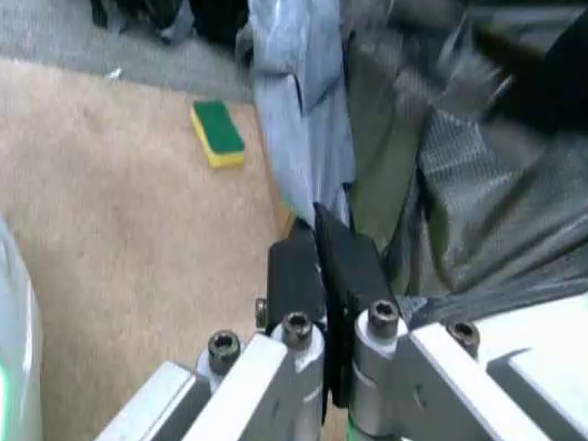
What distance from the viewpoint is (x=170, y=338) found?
1.459 ft

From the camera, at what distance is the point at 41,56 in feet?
2.00

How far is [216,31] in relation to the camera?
2.588 ft

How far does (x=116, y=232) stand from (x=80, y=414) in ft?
0.63

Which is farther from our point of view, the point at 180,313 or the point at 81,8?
the point at 81,8

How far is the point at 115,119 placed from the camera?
0.60m

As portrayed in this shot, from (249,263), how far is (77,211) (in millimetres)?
253

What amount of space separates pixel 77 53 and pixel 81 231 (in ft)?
1.05

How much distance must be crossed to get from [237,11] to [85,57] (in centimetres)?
31.3

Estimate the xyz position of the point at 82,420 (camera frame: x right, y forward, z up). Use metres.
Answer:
(-0.220, 0.359, -0.156)

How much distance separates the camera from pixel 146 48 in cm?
73.1

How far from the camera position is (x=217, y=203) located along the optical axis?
0.60 metres

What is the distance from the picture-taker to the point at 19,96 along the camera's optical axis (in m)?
0.55

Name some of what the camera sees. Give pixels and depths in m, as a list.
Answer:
- sponge (216, 133): 0.653 m

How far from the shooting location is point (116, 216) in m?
0.51

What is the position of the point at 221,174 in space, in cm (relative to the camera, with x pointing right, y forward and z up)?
(-13.0, 63.7, 6.1)

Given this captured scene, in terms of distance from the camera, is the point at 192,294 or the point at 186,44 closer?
the point at 192,294
